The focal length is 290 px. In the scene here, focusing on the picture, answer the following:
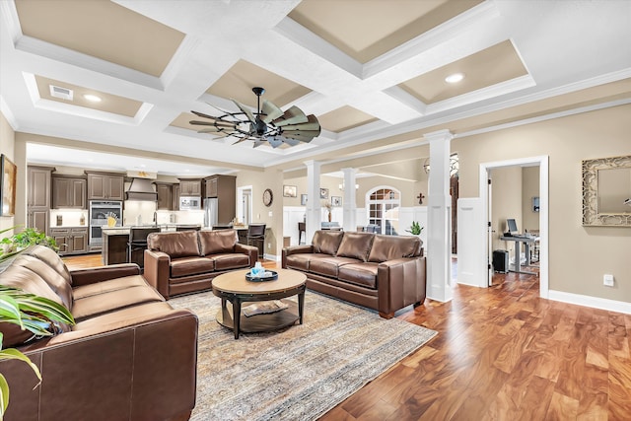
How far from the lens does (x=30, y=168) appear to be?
23.6 ft

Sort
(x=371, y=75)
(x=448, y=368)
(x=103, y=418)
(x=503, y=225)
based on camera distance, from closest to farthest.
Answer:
(x=103, y=418) < (x=448, y=368) < (x=371, y=75) < (x=503, y=225)

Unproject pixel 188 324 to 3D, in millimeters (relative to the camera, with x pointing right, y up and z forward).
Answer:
(-702, -633, 1588)

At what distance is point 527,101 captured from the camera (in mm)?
3191

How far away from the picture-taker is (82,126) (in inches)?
171

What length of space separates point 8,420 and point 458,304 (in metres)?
4.14

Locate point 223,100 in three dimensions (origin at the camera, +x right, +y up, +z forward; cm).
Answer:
(-116, 138, 360)

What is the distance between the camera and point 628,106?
11.0ft

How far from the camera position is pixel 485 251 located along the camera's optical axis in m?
4.57

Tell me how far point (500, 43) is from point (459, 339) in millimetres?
2677

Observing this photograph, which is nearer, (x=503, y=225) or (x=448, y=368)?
(x=448, y=368)

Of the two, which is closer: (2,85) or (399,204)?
(2,85)

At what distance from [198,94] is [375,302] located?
3087mm

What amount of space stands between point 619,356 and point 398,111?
3.17 meters

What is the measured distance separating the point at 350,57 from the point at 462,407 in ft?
9.38

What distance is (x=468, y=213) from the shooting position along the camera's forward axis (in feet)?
15.6

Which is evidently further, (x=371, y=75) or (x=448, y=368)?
(x=371, y=75)

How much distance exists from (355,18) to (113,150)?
5.06m

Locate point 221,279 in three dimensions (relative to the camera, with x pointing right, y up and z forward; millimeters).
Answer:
(-1026, -752, 3125)

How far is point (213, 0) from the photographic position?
1.82m

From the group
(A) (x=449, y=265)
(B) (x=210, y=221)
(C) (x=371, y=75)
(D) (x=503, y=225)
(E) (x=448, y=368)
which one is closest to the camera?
(E) (x=448, y=368)

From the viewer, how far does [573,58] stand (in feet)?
8.09

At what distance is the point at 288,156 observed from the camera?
6.48 m
